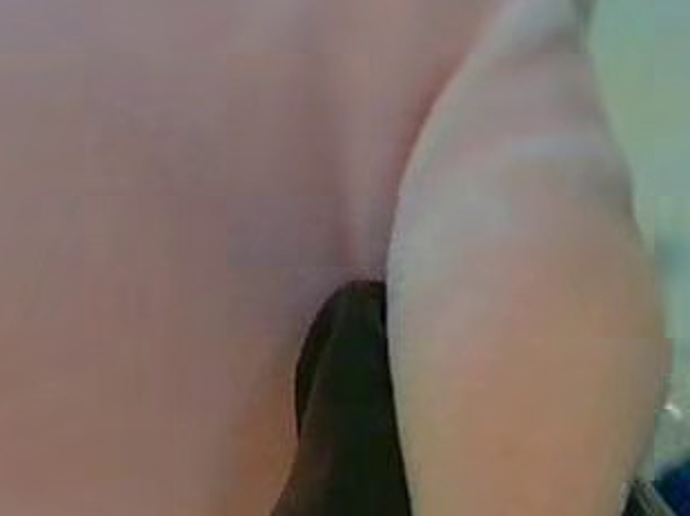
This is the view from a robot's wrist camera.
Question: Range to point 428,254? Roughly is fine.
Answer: About 8 centimetres

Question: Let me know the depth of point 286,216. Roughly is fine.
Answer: About 11 centimetres

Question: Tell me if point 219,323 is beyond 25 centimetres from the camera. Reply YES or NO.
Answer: NO

